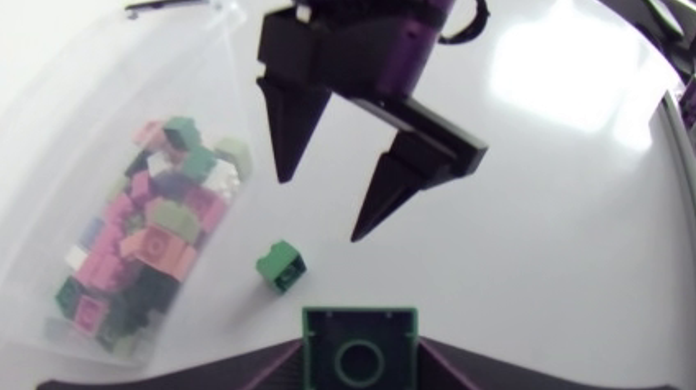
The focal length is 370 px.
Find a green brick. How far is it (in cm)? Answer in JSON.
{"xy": [281, 266], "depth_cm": 27.2}
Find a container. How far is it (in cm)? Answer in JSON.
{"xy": [91, 199], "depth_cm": 16.7}
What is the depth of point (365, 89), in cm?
18.2
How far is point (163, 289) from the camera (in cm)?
27.3
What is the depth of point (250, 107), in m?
0.409
